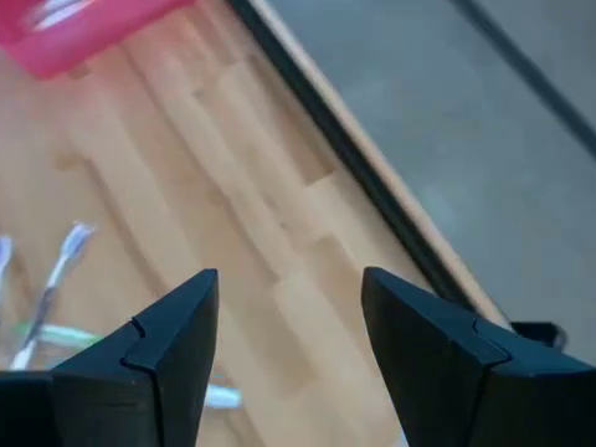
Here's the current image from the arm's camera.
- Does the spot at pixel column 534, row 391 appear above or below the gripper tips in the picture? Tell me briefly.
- The spot at pixel column 534, row 391 appears below the gripper tips in the picture.
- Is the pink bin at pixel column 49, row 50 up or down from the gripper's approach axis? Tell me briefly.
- It's up in the gripper's frame.
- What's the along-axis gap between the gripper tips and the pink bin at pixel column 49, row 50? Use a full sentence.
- To be level with the pink bin at pixel column 49, row 50, the gripper must still advance 0.371 m.
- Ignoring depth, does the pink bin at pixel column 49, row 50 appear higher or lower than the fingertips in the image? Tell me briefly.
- In the image, the pink bin at pixel column 49, row 50 appears higher than the fingertips.
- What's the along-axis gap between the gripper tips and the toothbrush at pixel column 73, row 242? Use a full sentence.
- To be level with the toothbrush at pixel column 73, row 242, the gripper must still advance 0.275 m.
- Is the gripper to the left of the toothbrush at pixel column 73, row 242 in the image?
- no
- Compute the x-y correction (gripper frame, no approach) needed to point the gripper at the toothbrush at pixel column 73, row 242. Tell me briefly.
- You'd move 0.199 m left and 0.108 m down.
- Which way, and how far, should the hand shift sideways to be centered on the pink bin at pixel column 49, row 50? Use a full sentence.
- Seen from the wrist camera, the pink bin at pixel column 49, row 50 is offset from the fingertips by 0.239 m left.
